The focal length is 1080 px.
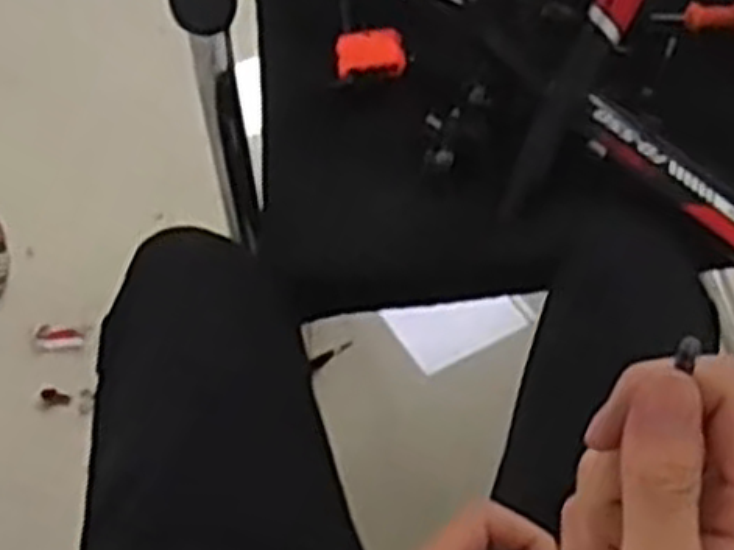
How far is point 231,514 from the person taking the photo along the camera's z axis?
0.580 meters

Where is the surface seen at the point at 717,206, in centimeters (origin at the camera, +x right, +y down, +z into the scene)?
(26.0, -5.1, 77.5)

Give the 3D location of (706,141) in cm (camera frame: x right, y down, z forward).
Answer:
(32.7, -12.8, 100.9)

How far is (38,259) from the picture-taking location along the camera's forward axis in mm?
1462

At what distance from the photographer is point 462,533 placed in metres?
0.348

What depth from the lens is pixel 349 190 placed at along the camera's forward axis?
0.864m

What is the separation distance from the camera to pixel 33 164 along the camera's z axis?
5.122ft

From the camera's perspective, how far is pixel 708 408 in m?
0.271

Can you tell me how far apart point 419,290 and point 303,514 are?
0.281 m

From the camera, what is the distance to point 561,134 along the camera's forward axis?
813 millimetres

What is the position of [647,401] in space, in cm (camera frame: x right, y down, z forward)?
(7.2, 3.2, 26.8)

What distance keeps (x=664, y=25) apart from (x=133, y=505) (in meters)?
0.628

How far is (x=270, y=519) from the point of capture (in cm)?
58.6

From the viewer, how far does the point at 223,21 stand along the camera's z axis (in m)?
0.764
